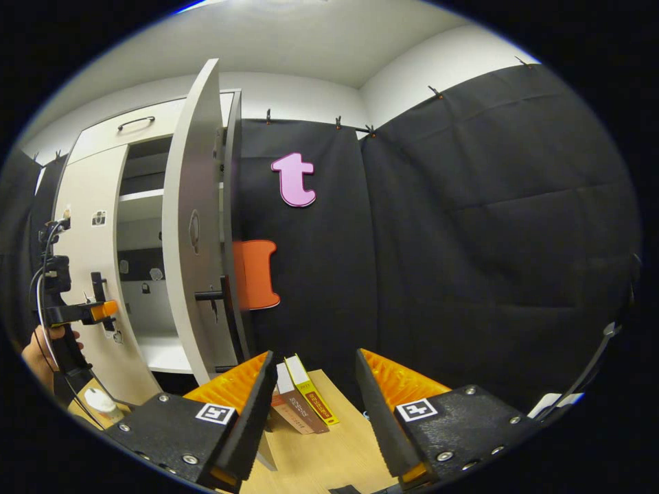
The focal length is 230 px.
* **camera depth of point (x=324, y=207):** 81 centimetres.
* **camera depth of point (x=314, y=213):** 79 centimetres.
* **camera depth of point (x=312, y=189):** 81 centimetres.
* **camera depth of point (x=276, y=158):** 74 centimetres.
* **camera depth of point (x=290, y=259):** 74 centimetres.
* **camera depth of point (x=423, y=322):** 82 centimetres.
